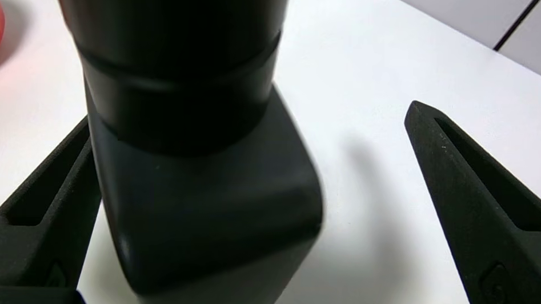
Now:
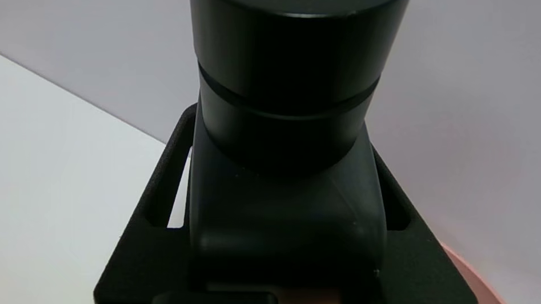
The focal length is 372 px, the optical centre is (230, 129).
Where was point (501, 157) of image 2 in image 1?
out of view
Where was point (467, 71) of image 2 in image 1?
out of view
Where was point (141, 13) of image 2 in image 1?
out of view
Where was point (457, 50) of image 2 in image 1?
out of view
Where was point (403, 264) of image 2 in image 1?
on the gripper
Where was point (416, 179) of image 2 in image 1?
out of view
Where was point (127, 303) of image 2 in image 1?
on the gripper
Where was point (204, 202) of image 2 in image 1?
on the gripper
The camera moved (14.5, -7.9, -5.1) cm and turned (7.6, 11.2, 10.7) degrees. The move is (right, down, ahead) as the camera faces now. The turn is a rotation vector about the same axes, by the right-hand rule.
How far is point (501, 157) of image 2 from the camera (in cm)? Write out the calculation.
Match in image 1: out of view, so can't triangulate
Estimated depth: about 19.6 cm
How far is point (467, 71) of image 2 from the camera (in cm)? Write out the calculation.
Match in image 1: out of view, so can't triangulate
Estimated depth: about 18.1 cm
